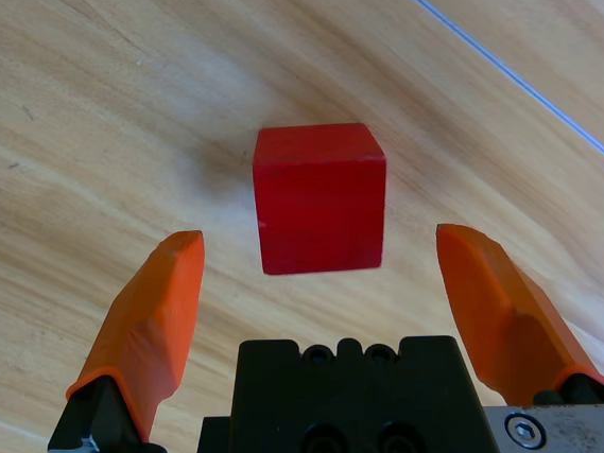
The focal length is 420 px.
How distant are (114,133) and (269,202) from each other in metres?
0.074

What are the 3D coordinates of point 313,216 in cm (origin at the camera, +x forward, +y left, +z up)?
(13.0, -0.4, 0.3)

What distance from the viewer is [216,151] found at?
0.161m

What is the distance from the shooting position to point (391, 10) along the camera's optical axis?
140mm

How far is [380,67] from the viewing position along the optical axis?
0.489 feet

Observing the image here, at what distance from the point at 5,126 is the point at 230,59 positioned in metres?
0.089

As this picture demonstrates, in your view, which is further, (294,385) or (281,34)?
(281,34)

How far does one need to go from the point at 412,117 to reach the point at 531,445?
11.8cm

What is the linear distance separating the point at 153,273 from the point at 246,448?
2.37 inches

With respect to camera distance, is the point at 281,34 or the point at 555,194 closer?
the point at 281,34

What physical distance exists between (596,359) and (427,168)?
5.91 inches

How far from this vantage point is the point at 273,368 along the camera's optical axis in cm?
7.6

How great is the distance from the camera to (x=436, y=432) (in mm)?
65

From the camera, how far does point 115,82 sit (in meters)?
0.148

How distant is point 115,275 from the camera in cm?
18.6

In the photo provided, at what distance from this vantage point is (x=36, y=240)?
17.6cm

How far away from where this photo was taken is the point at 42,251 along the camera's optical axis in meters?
0.179

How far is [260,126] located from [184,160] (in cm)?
3.3

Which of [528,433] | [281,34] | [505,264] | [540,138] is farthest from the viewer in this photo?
[540,138]

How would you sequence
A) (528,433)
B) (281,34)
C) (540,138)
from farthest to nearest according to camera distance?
(540,138)
(281,34)
(528,433)

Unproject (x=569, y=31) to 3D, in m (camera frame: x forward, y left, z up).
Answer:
(0.146, -0.094, 0.069)

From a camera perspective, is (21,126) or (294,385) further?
(21,126)

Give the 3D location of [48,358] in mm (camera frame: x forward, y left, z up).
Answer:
(207, 127, -66)
